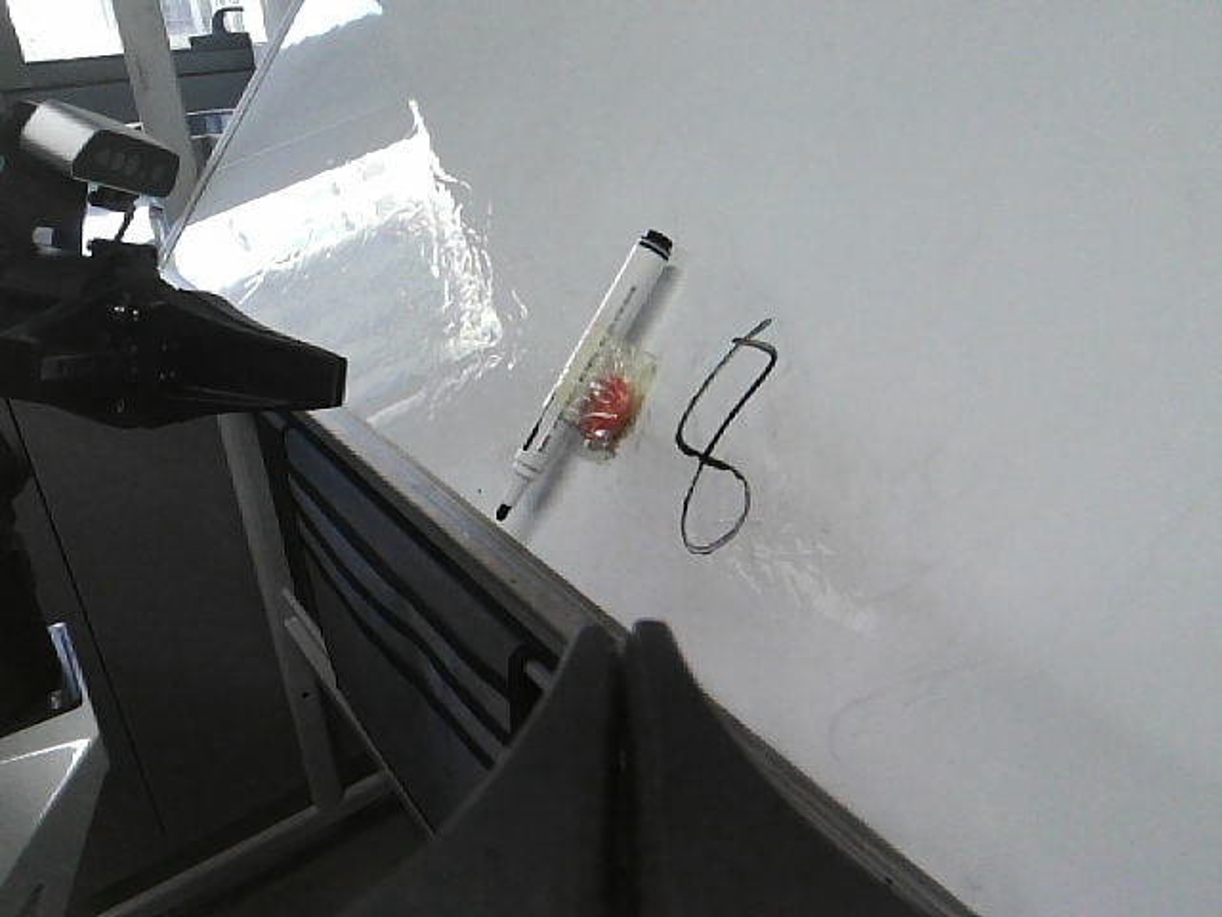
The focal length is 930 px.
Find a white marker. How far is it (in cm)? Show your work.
Pixel: (638, 276)
Edges: (498, 518), (662, 235)
Size in the image = sqrt((662 - 498)^2 + (518 - 235)^2) = 327 px
True size ≈ 14.6 cm
Depth = focal length * true size / size in the image = 930 * 14.6 / 327 = 41.5 cm
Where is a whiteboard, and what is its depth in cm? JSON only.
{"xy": [957, 612], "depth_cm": 27.5}
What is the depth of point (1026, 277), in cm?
29.4
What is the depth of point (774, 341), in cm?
35.4
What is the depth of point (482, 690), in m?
0.46
